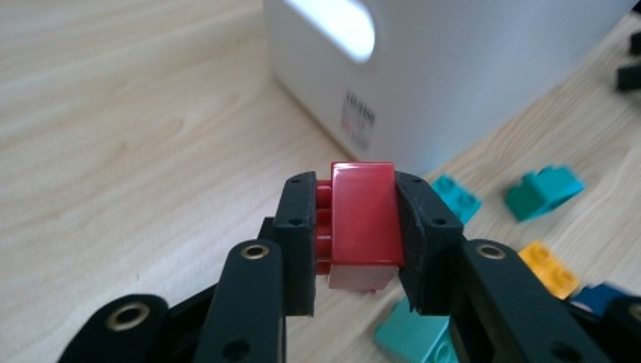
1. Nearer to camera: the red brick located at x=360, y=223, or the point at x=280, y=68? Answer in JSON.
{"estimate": "red brick located at x=360, y=223"}
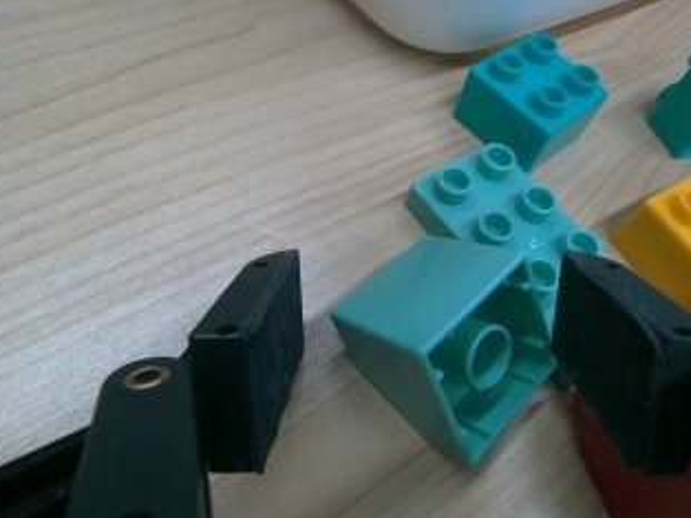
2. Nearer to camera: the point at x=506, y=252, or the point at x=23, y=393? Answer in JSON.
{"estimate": "point at x=506, y=252"}
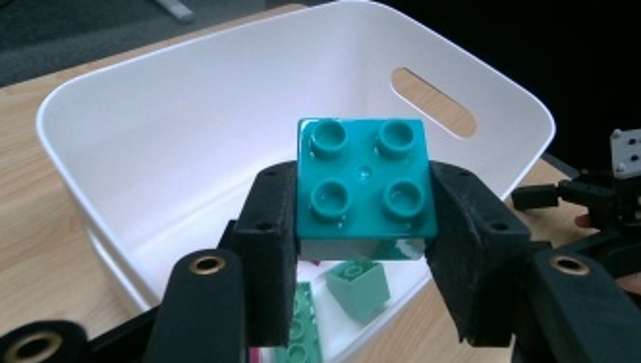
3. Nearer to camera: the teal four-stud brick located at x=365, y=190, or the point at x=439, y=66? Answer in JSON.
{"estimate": "teal four-stud brick located at x=365, y=190"}
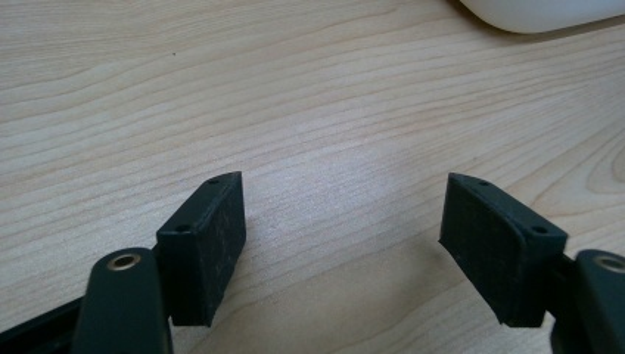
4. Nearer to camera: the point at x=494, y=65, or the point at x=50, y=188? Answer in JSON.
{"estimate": "point at x=50, y=188"}
